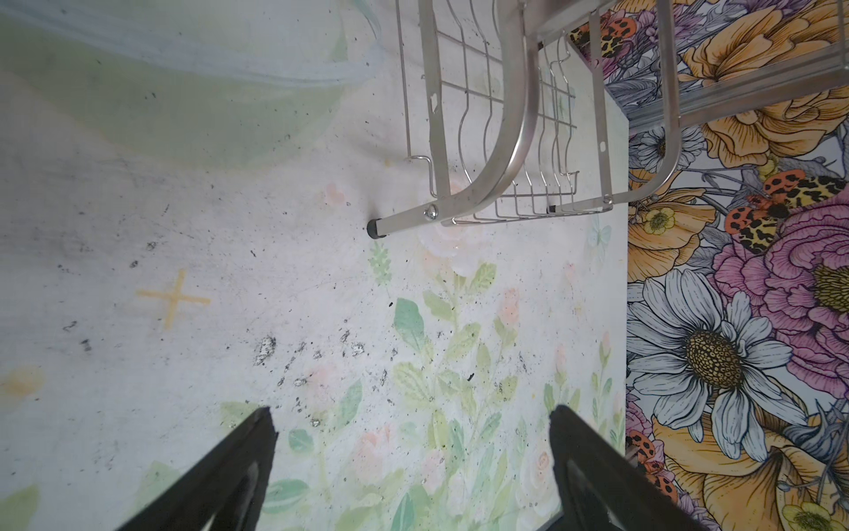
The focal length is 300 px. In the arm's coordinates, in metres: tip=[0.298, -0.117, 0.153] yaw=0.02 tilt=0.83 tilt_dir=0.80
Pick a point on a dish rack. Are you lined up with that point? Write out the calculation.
Dish rack: pixel (505, 36)
Going straight down, the gripper lands at: (283, 348)
Error right in the picture ≈ 0.049 m
Error up in the picture ≈ 0.144 m
Picture right, in the arm's axes = (cos(yaw), sin(yaw)) = (cos(0.02), sin(0.02)) = (1.000, 0.020)
Picture up, in the arm's axes = (-sin(yaw), cos(yaw)) = (-0.020, 1.000)
Move = error right * picture right + error up * picture up = 0.049 * (1.000, 0.020) + 0.144 * (-0.020, 1.000) = (0.046, 0.145) m
New position = tip + move = (0.298, -0.117) + (0.046, 0.145) = (0.344, 0.028) m
Distance to move = sqrt(0.046^2 + 0.145^2) = 0.152 m
Lined up (within 0.02 m)? 0.152 >= 0.02, so no
